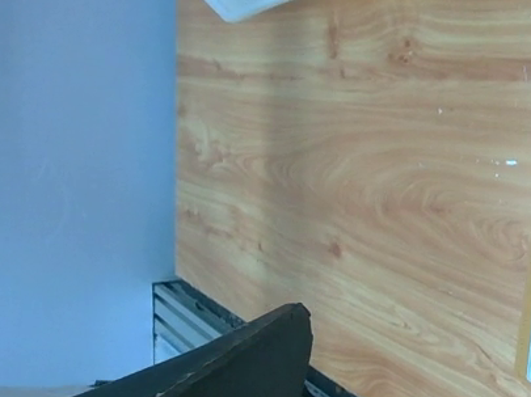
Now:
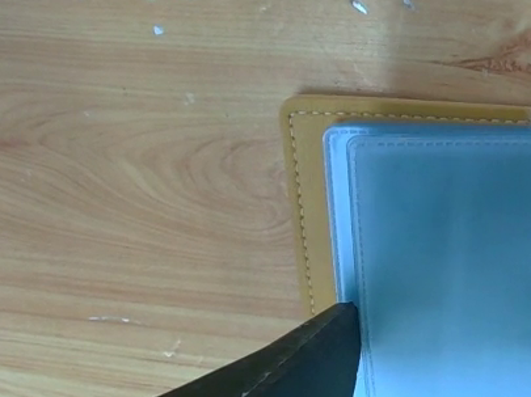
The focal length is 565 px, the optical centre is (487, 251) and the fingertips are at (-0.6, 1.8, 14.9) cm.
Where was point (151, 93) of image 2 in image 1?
[488, 197]
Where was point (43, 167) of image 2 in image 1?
[446, 220]
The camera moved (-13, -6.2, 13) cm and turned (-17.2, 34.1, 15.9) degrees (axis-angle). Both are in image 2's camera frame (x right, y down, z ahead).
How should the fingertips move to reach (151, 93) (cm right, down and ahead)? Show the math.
Match in image 1: (488, 197)
Lens distortion: small
With the camera's turn undone = (488, 197) rotated by (17.2, -34.1, -15.9) degrees = (38, 38)
Disparity in x = 38 - 151 = -113 px
Pixels from centre = 38 - 487 = -449 px
Depth = (focal length · move right - pixels from centre · move ahead) / disparity = (565 · (-13) - (-449) · 13) / (-113) = (-7345 - (-5837)) / (-113) = -1508 / (-113) = 13.3 cm
Right of the camera = (x - centre x) · depth / focal length = (151 - 487) · 13.3 / 565 = -7.9 cm
Down from the camera = (y - centre y) · depth / focal length = (93 - 251) · 13.3 / 565 = -3.7 cm
Offset = (right, down, depth) - fingertips = (-7.9, -3.7, 13.3) - (-0.6, 1.8, 14.9) = (-7.3, -5.5, -1.6) cm
Between the fingers? no
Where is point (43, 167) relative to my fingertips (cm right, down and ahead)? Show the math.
Match in image 1: (446, 220)
Lens distortion: small
With the camera's turn undone = (446, 220) rotated by (17.2, -34.1, -15.9) degrees = (-16, 80)
Disparity in y = 80 - 167 = -87 px
Pixels from centre = 80 - 251 = -171 px
Depth = (focal length · move down - pixels from centre · move ahead) / disparity = (565 · (-6.2) - (-171) · 13) / (-87) = (-3503 - (-2223)) / (-87) = -1280 / (-87) = 14.7 cm
Right of the camera = (x - centre x) · depth / focal length = (43 - 487) · 14.7 / 565 = -11.6 cm
Down from the camera = (y - centre y) · depth / focal length = (167 - 251) · 14.7 / 565 = -2.2 cm
Offset = (right, down, depth) - fingertips = (-11.6, -2.2, 14.7) - (-0.6, 1.8, 14.9) = (-11.0, -4.0, -0.2) cm
Between the fingers? no
